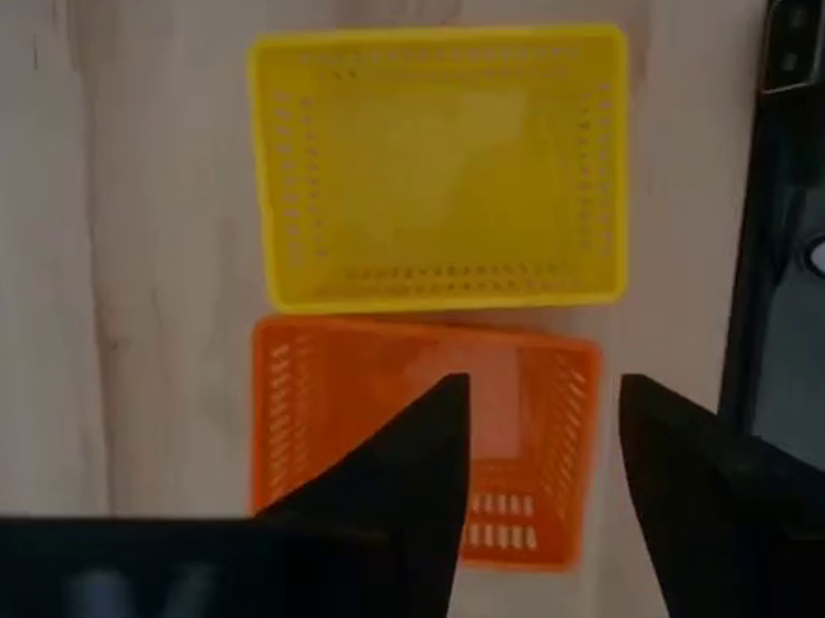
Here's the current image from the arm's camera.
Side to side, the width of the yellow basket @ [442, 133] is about 149mm.
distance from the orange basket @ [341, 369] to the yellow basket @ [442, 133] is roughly 132mm
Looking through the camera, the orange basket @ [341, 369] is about 316mm away.
